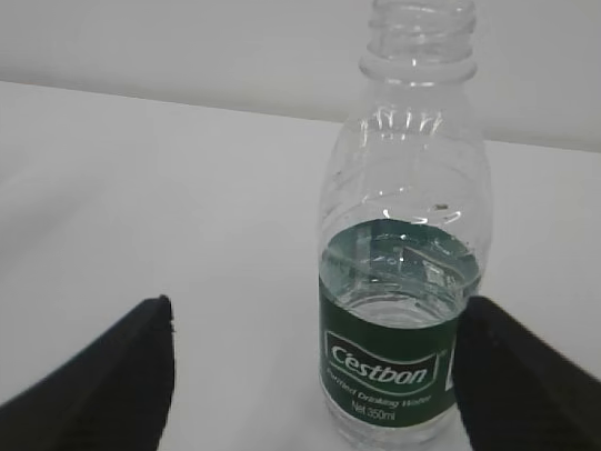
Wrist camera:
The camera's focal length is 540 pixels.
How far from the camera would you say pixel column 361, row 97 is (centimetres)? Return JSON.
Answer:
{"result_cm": 47.3}
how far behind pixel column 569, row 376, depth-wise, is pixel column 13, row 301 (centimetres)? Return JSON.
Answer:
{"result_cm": 22.1}
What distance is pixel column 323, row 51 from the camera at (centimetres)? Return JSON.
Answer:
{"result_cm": 46.0}
